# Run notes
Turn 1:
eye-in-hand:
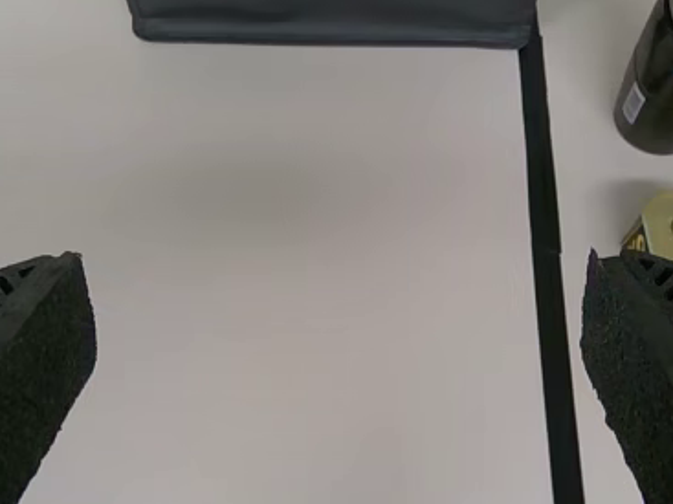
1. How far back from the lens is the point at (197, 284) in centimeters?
The camera sees the point at (197, 284) at a depth of 46.9 centimeters.
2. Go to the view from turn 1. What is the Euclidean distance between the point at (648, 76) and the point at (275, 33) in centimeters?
From the point at (648, 76) to the point at (275, 33) it is 26.3 centimeters.
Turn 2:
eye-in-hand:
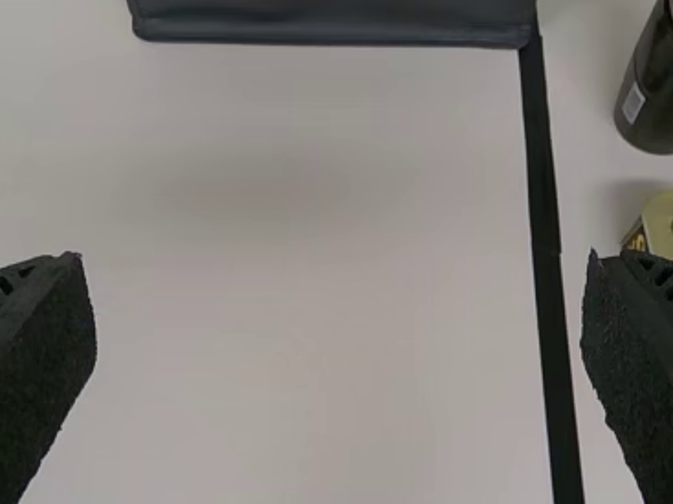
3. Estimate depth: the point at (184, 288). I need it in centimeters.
The estimated depth of the point at (184, 288) from the camera is 46.8 centimeters.
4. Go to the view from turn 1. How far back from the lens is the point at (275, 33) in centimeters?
From the lens, the point at (275, 33) is about 53.1 centimeters away.
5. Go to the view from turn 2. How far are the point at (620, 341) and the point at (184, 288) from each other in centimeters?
The distance separating the point at (620, 341) and the point at (184, 288) is roughly 39.6 centimeters.
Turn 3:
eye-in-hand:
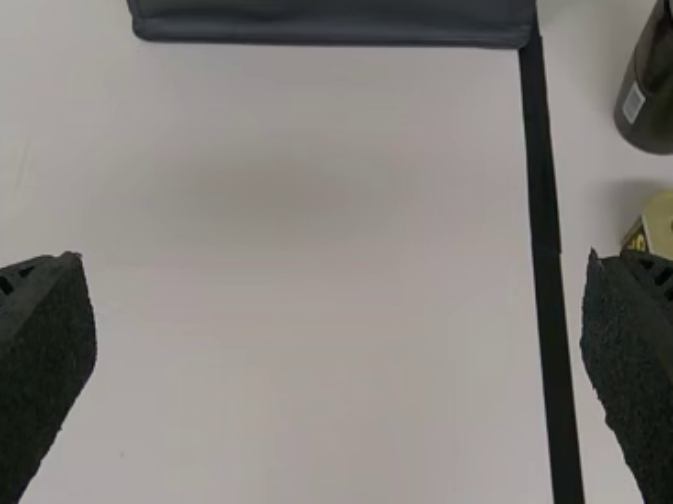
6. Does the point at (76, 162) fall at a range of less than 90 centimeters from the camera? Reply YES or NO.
YES
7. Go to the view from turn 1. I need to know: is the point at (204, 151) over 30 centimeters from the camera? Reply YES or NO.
YES
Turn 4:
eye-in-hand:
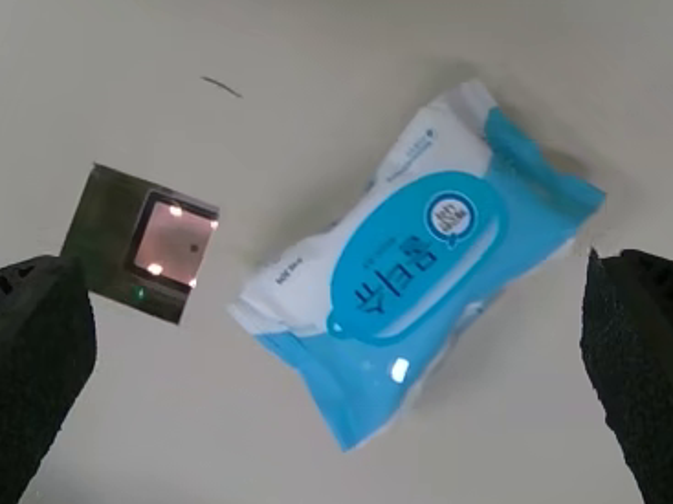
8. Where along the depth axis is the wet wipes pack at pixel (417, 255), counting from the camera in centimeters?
From where the picture was taken, the wet wipes pack at pixel (417, 255) is about 27.7 centimeters away.
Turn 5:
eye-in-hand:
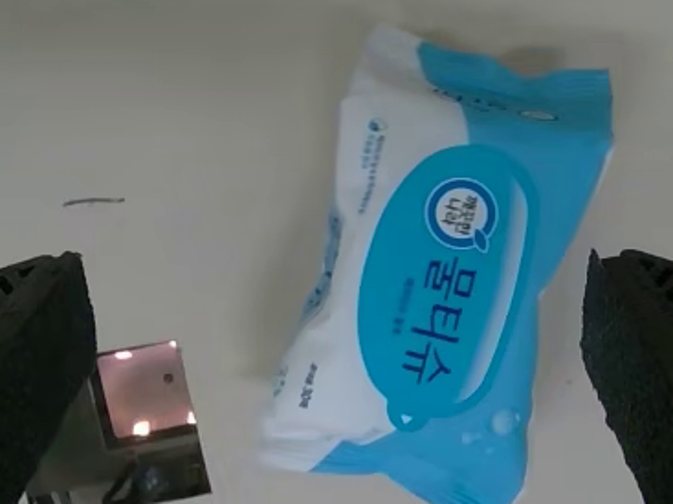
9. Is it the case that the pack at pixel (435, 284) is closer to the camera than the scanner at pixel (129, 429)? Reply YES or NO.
YES
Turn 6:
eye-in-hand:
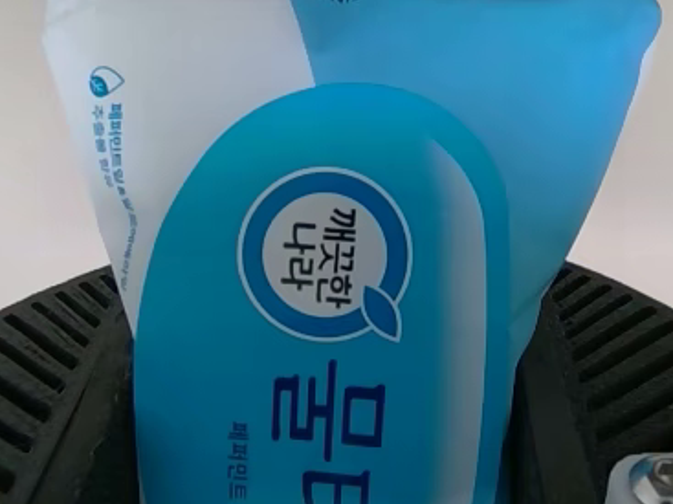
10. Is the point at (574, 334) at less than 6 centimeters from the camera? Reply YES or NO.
NO
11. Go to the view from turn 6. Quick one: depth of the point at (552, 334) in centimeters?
Along the camera's viewing axis, the point at (552, 334) is 9.1 centimeters out.
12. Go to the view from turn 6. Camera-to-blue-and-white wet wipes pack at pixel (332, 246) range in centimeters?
The scene depth at the blue-and-white wet wipes pack at pixel (332, 246) is 8.3 centimeters.
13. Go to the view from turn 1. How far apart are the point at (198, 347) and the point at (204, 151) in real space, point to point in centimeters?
In the real scene, the point at (198, 347) and the point at (204, 151) are separated by 14.0 centimeters, point to point.
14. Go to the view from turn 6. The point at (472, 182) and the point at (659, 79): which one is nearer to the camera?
When the point at (472, 182) and the point at (659, 79) are compared by distance to the camera, the closer is the point at (472, 182).
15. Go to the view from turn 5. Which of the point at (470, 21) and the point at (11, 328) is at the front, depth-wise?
The nearer to the camera, of the point at (470, 21) and the point at (11, 328), is the point at (11, 328).
